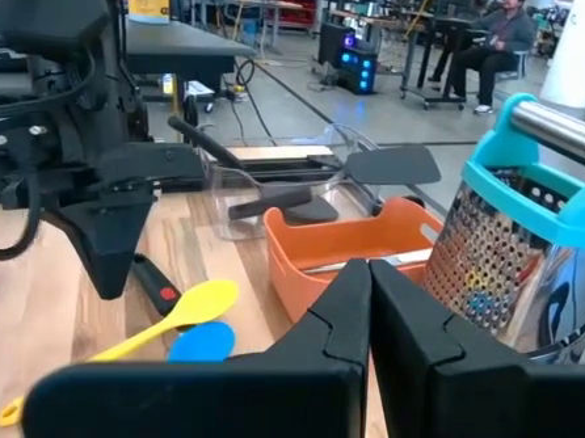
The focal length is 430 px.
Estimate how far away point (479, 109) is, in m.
4.731
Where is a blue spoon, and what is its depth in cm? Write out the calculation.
Location: (203, 345)
Edge pixels: (175, 341), (234, 341)
Apparent size = 234 - 175 = 59 px
Physical size ≈ 5.0 cm
Distance from the camera = focal length × physical size / apparent size = 430 × 5.0 / 59 = 36.4 cm
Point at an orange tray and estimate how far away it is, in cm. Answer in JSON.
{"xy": [308, 247], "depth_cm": 52.2}
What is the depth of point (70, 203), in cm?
28.0
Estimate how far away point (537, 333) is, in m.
0.298
